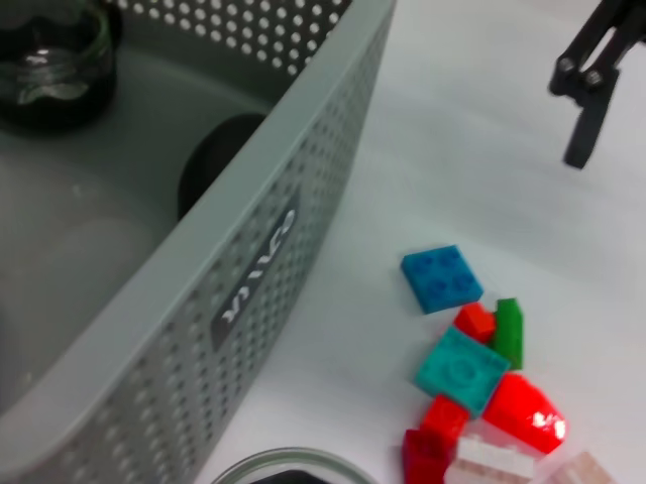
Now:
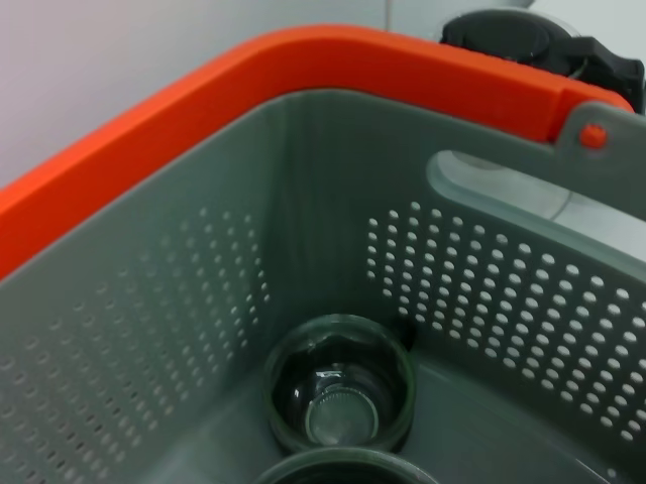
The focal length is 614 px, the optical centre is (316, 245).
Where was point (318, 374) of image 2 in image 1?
[28, 57]
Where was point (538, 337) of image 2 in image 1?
out of view
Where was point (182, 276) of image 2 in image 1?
out of view
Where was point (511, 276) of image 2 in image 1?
out of view
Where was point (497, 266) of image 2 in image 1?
out of view
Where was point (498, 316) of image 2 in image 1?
out of view
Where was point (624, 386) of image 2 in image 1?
[279, 10]
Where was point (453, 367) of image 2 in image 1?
[162, 54]
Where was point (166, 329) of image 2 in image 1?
out of view
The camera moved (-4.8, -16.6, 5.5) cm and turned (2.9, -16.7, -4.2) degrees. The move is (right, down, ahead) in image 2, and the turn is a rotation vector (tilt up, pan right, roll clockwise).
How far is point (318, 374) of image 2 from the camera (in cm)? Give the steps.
Match in image 1: (28, 57)
Lens distortion: small
With the camera's turn undone = (28, 57) rotated by (-2.9, 16.7, 4.2) degrees = (239, 92)
Shift in y = 92 - 374 = -282 px
Pixels from centre = 92 - 245 = -153 px
Depth = (focal length · move down - pixels from centre · move ahead) / shift = (614 · (-16.6) - (-153) · 5.5) / (-282) = (-10192.4 - (-841.5)) / (-282) = -9350.9 / (-282) = 33.2 cm
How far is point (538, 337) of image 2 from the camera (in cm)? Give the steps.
Match in image 1: out of view, so can't triangulate
Depth ≈ 28.5 cm
